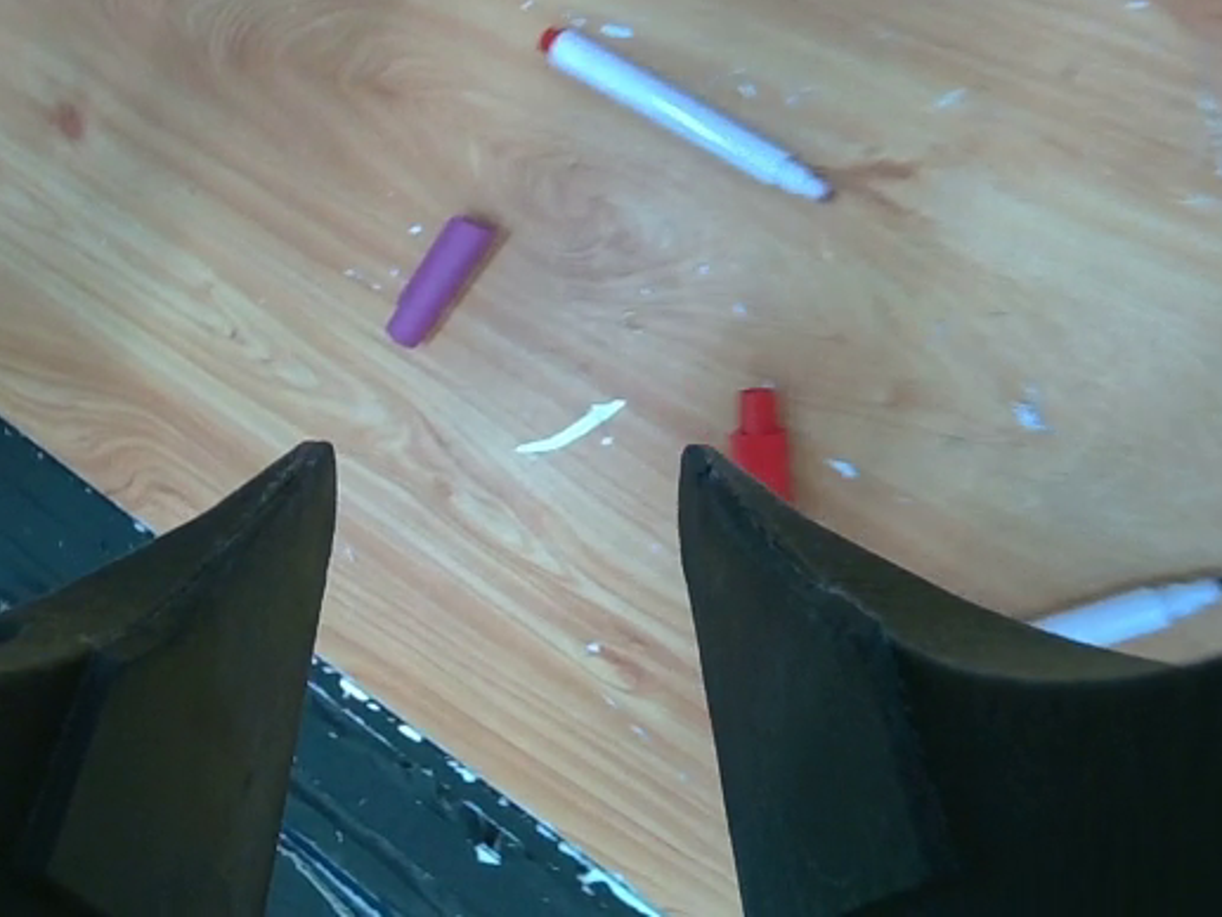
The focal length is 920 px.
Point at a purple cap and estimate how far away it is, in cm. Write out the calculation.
Location: (464, 242)
Opposite edges: (400, 341), (477, 222)
Size in pixels = √((477 − 400)² + (341 − 222)²) = 142 px
True size ≈ 4.1 cm
Depth = focal length × true size ÷ size in pixels = 920 × 4.1 ÷ 142 = 26.6 cm
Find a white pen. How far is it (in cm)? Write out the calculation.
Location: (570, 53)
Opposite edges: (542, 36), (828, 198)
Size in pixels = √((828 − 542)² + (198 − 36)²) = 329 px
True size ≈ 8.3 cm
Depth = focal length × true size ÷ size in pixels = 920 × 8.3 ÷ 329 = 23.2 cm
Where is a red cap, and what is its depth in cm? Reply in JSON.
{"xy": [759, 445], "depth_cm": 22.3}
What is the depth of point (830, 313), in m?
0.23
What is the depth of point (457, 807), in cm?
28.1
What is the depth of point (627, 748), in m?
0.26
